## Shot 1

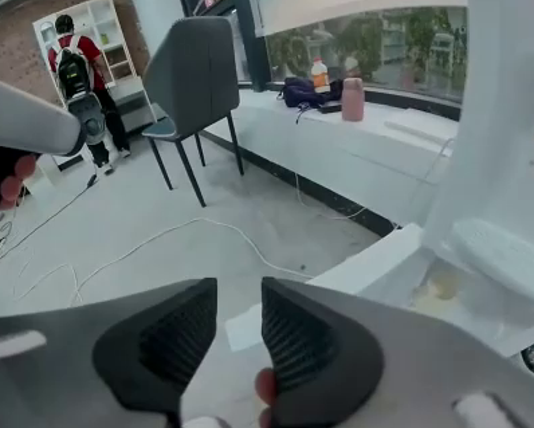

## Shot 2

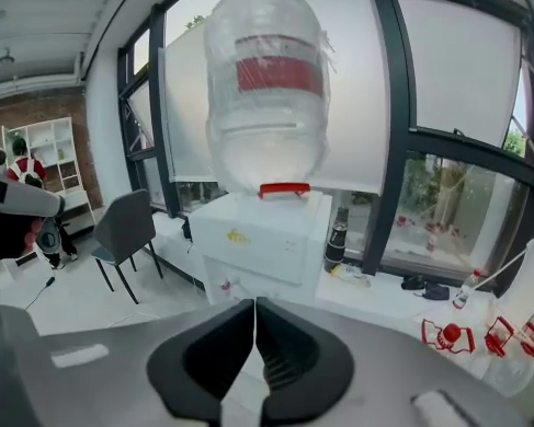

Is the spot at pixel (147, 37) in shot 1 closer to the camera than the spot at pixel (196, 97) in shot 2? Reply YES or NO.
NO
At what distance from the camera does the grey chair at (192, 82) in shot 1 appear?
about 594 mm
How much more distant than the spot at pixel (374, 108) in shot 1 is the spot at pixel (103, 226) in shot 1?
about 287 mm
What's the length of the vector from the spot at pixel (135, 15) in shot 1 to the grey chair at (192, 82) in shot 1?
about 2685 mm
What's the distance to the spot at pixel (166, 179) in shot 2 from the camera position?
about 1381 mm
